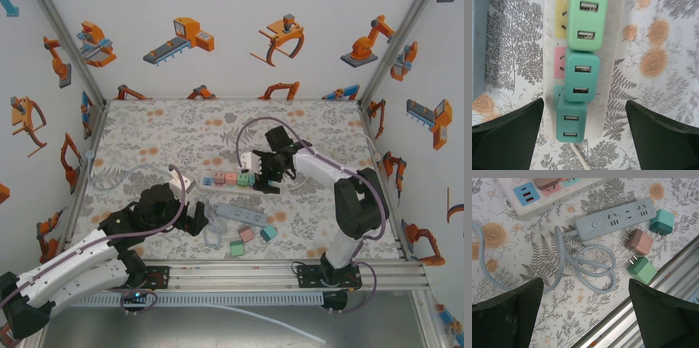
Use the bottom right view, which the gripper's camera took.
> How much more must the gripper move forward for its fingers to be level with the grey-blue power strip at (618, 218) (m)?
0.161 metres
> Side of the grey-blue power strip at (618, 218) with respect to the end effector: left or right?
Right
